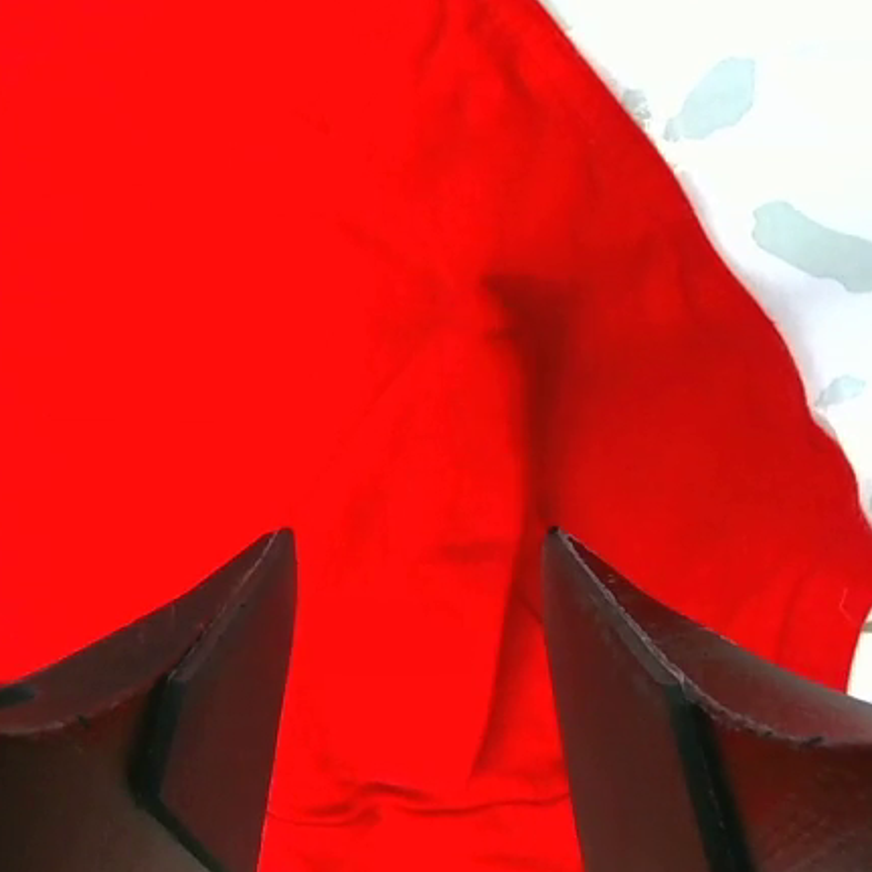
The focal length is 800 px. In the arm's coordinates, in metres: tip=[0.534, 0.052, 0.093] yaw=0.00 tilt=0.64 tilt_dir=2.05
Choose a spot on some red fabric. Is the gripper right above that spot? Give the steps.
Red fabric: at (189, 253)
Where the gripper would land: (507, 436)
Offset right in the picture: about -0.093 m
Offset up in the picture: about 0.046 m
Picture right, in the arm's axes = (cos(yaw), sin(yaw)) = (cos(0.00), sin(0.00)) = (1.000, 0.000)
Picture up, in the arm's axes = (-sin(yaw), cos(yaw)) = (0.000, 1.000)
Move = offset right * picture right + offset up * picture up = -0.093 * (1.000, 0.000) + 0.046 * (0.000, 1.000) = (-0.093, 0.046) m
Target = tip + move = (0.534, 0.052) + (-0.093, 0.046) = (0.441, 0.098) m
Distance to move = sqrt((-0.093)^2 + 0.046^2) = 0.104 m
Lined up (within 0.02 m)? 0.104 >= 0.02, so no
